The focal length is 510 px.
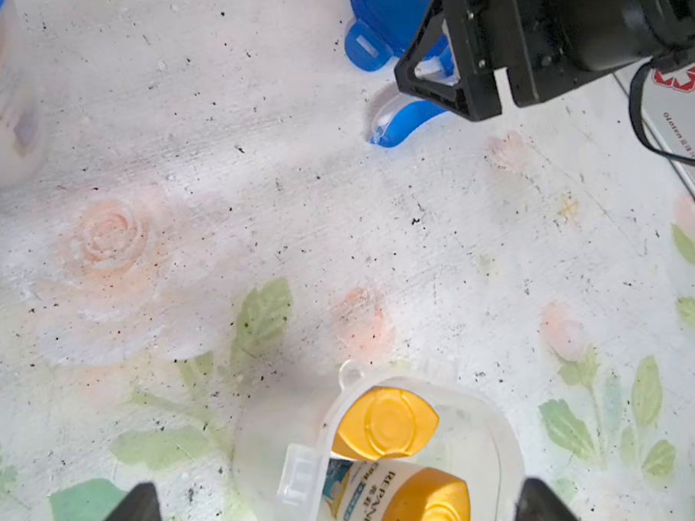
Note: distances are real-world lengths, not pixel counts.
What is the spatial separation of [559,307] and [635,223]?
0.114 meters

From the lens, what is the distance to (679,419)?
1.341 feet

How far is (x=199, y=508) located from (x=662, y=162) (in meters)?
0.451

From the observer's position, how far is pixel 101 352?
0.262 metres

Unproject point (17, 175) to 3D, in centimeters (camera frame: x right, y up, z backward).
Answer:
(-15.9, 3.9, -24.5)

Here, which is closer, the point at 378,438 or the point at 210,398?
the point at 378,438

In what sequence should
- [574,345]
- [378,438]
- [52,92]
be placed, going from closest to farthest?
1. [378,438]
2. [52,92]
3. [574,345]

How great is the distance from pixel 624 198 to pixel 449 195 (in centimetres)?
17.5

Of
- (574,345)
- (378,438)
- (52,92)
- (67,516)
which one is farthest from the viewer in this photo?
(574,345)

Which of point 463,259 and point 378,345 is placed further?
point 463,259

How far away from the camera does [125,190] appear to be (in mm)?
278

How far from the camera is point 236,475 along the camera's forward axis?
277mm

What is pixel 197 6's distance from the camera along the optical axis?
31.2 centimetres

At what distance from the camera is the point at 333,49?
1.133 ft

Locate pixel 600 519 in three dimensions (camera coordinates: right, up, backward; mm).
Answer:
(173, -164, -363)

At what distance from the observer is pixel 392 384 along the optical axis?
0.185m

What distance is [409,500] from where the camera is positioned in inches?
7.48

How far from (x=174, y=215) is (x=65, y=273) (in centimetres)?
6.0

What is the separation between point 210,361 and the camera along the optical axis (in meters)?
0.281

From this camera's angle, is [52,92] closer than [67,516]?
No

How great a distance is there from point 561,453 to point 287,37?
1.057 ft

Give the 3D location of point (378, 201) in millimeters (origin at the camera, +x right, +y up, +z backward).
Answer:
(20, 38, -339)

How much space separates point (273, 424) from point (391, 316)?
94mm
